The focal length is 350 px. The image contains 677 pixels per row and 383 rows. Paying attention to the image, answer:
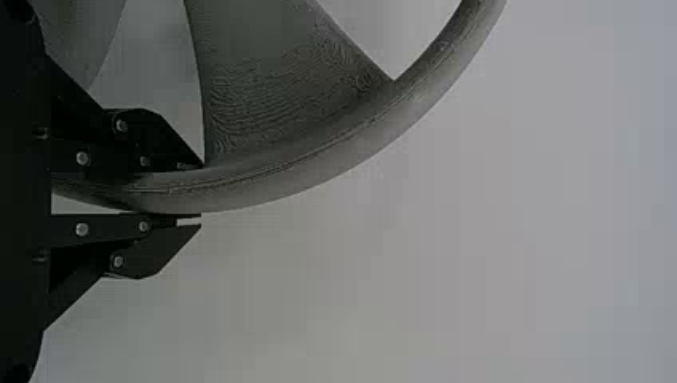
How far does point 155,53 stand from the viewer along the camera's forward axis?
0.24 meters

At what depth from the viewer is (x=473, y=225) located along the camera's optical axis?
217 mm

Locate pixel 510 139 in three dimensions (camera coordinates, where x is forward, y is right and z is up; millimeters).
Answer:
(220, 109, 35)

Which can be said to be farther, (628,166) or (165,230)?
(628,166)

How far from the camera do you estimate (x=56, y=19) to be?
5.74 inches

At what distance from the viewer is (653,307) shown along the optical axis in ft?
0.68

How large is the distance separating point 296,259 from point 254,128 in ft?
0.36

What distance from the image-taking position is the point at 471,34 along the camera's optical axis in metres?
0.11

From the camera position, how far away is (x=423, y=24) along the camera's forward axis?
0.23m

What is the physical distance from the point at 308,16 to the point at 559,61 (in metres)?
0.18

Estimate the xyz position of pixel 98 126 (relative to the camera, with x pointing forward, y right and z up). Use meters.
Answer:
(0.106, -0.075, 0.021)

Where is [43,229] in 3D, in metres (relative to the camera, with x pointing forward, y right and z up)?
(0.075, -0.066, -0.008)

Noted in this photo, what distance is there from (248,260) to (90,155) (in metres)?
0.13

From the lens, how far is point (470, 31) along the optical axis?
0.368 ft

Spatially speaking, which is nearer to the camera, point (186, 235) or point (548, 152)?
point (186, 235)

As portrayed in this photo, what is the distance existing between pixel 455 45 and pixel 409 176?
0.12 m

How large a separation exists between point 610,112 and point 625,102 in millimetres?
11

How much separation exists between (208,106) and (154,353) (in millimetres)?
174

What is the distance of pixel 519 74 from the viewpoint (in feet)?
0.73

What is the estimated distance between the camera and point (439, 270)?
0.21 meters

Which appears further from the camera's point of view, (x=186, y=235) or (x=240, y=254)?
(x=240, y=254)
